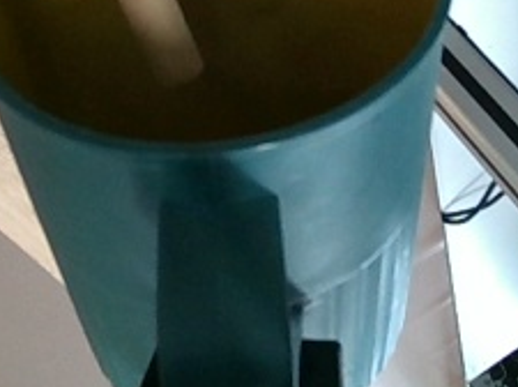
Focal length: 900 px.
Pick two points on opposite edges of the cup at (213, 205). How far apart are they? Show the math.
Physical size ~ 6.8 cm
Endpoints: (61, 269), (429, 117)
Apparent size = sqrt((429 - 61)**2 + (269 - 117)**2) = 398 px
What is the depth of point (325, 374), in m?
0.146
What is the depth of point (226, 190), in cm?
12.8
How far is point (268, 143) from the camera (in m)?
0.125
